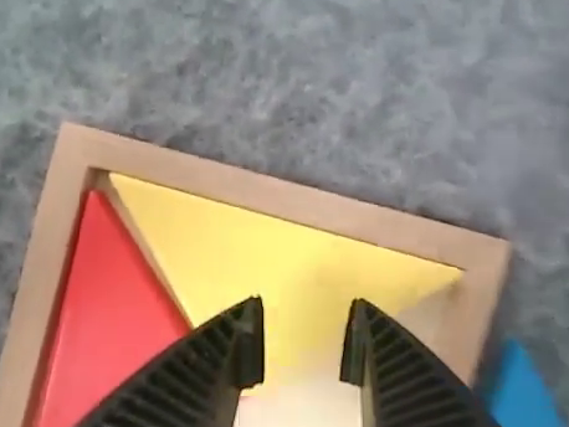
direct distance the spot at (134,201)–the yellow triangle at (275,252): 4.0 centimeters.
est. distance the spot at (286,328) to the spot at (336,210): 3.4 centimeters.
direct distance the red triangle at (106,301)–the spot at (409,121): 9.4 centimeters.
